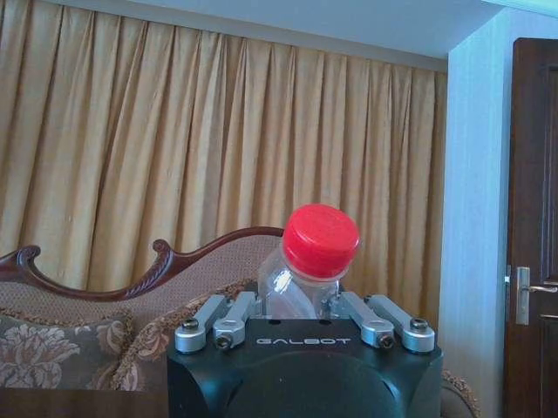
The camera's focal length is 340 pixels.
Judging from the image, how far is the point at 377,196 from the point at 119,72 (feet)? Number only. 6.1
Judging from the image, how far is the point at 441,95 from the point at 405,61 (feet)? Number only. 1.2
Judging from the image, how far is the point at 159,123 from the point at 152,400 (feet)? Number only. 6.5
